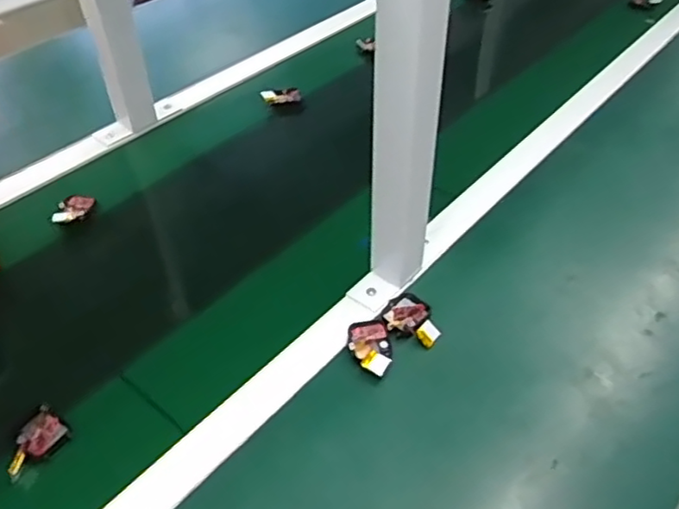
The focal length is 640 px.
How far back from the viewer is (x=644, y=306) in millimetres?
609

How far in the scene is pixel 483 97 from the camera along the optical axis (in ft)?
4.997

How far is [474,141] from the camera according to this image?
161.2 centimetres

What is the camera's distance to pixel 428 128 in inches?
20.52

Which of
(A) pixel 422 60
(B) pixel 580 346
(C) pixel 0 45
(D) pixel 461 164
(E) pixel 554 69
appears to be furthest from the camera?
(C) pixel 0 45

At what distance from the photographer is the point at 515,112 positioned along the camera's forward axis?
1.493 m

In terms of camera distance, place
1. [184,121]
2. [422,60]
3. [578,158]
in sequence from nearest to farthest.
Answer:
[422,60] → [578,158] → [184,121]

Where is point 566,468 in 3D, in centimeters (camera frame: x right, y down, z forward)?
(18.0, 17.0, 49.8)

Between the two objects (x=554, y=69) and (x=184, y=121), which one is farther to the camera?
(x=554, y=69)

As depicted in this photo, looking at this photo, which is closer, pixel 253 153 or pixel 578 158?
pixel 578 158

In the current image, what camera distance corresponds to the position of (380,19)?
46.6 cm

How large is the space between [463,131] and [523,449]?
1.207 meters

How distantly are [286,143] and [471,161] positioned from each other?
844mm

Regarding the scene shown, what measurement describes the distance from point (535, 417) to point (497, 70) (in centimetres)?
109.7

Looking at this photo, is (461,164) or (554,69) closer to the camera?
(554,69)

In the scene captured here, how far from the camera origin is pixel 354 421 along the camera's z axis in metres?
0.531

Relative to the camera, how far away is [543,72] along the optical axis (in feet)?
4.395

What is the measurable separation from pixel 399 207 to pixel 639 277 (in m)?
0.268

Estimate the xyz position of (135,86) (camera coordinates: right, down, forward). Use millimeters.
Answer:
(-251, -208, 798)

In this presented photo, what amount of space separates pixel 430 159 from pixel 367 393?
20.9 centimetres

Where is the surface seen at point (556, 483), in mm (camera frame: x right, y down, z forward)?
(170, 179, 491)

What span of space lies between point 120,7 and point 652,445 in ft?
2.311

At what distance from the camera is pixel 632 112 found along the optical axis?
873 mm
